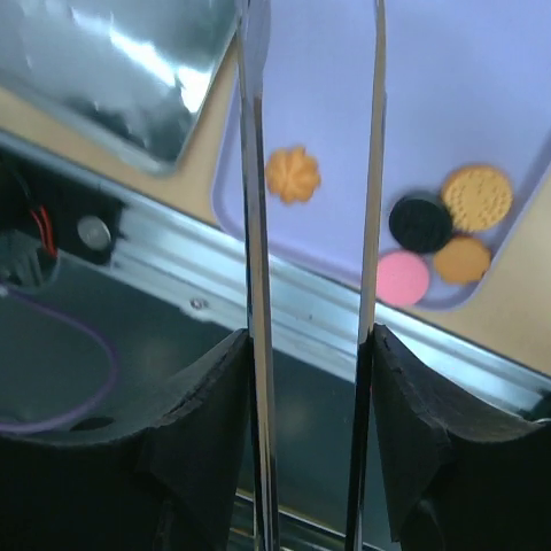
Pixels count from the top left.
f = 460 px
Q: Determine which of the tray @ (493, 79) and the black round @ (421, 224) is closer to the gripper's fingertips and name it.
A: the black round
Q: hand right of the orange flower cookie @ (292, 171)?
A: yes
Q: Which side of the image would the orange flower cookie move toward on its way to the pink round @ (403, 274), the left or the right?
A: right
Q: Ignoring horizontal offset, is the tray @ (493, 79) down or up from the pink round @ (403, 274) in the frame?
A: up
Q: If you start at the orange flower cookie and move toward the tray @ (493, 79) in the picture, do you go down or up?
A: up
